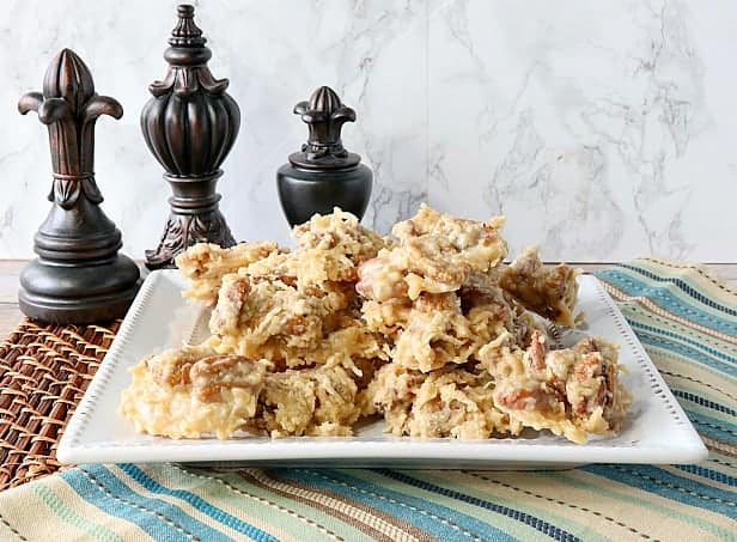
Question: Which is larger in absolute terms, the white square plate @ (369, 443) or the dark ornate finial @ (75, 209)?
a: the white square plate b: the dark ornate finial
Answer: a

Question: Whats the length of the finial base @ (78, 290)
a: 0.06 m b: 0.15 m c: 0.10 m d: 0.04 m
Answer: a

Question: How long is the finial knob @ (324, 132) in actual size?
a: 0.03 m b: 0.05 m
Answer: b

